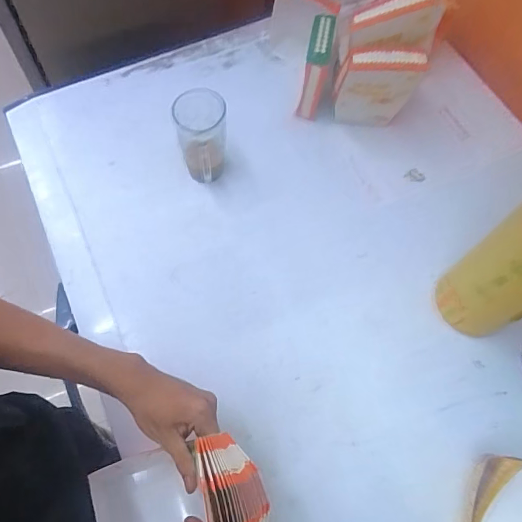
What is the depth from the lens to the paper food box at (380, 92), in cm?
64.7
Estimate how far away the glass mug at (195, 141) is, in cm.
63.8
